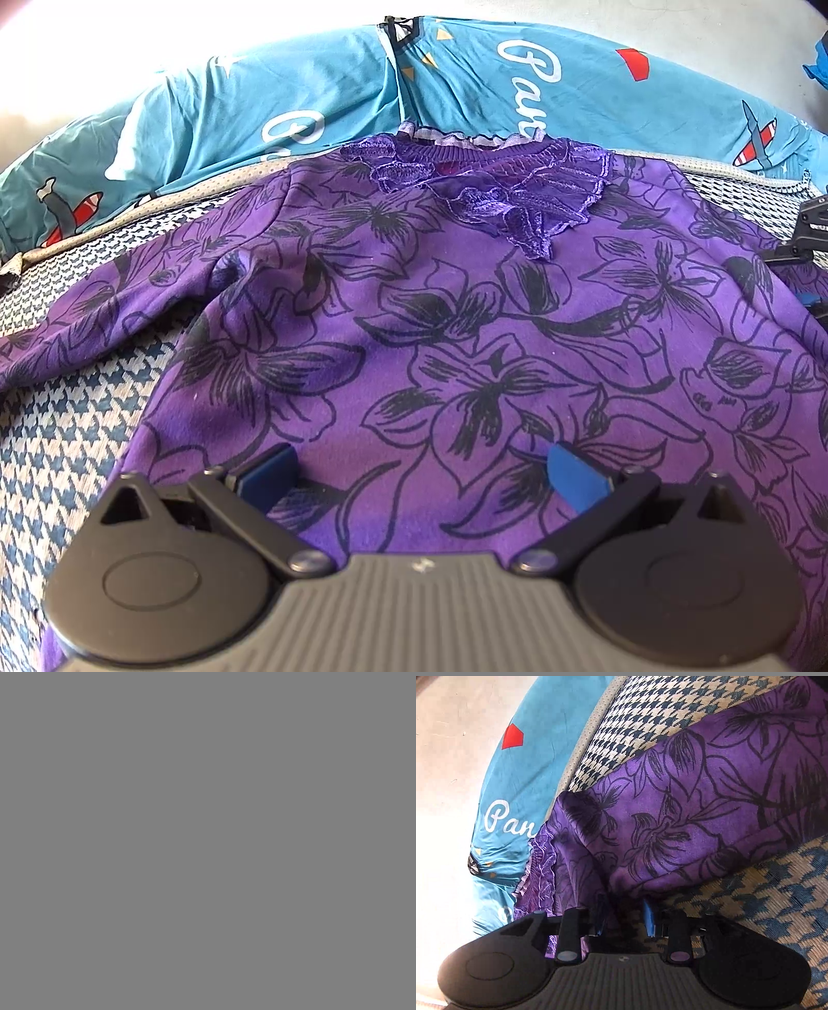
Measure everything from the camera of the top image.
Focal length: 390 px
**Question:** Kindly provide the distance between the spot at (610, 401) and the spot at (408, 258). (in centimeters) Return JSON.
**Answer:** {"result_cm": 14.2}

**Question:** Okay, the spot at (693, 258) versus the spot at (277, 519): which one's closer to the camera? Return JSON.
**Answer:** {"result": "spot at (277, 519)"}

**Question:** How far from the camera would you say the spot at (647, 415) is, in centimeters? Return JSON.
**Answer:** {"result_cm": 15.5}

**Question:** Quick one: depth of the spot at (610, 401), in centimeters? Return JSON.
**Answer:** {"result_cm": 16.2}

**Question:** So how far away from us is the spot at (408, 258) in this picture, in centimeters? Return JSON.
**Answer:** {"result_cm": 23.1}

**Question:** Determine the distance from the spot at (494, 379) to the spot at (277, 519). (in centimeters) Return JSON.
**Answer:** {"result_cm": 11.2}

